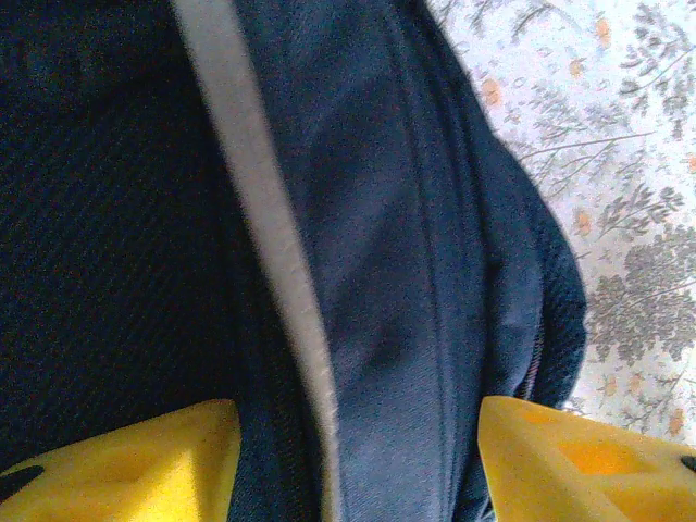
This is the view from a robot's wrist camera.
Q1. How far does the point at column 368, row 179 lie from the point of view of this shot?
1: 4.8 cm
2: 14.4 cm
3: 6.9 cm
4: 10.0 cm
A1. 4

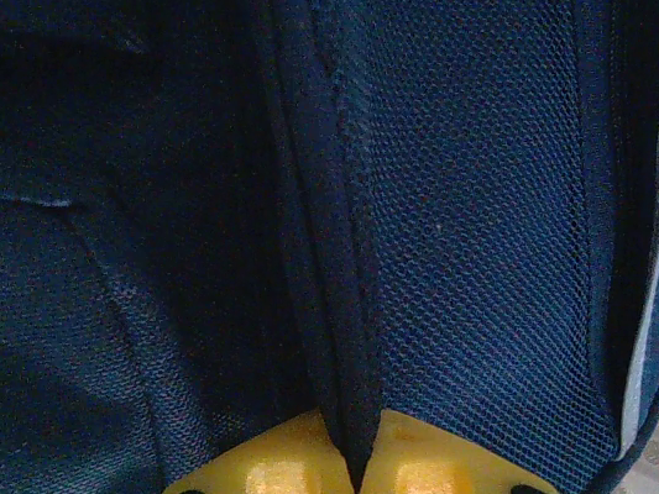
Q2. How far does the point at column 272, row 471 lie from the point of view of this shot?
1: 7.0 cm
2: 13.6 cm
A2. 1

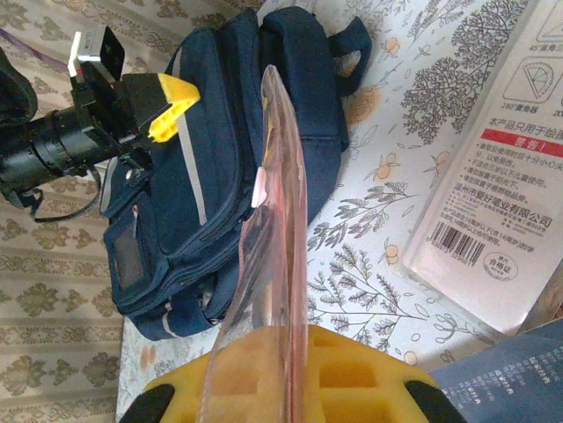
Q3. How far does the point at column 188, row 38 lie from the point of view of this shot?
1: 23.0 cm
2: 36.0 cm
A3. 2

